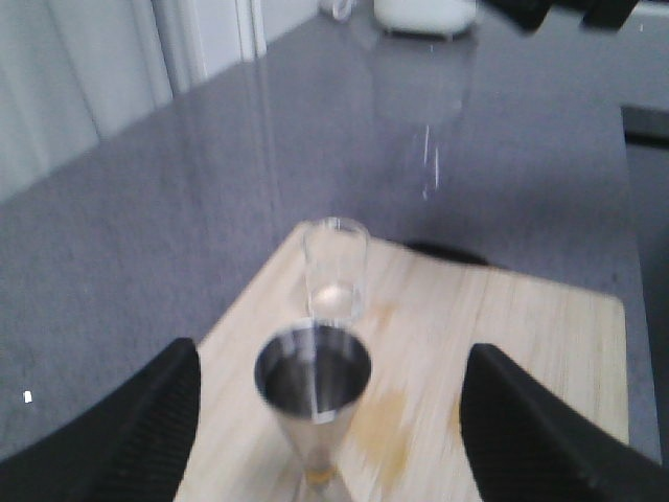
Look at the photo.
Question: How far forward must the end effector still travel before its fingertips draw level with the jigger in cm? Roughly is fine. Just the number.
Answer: 9

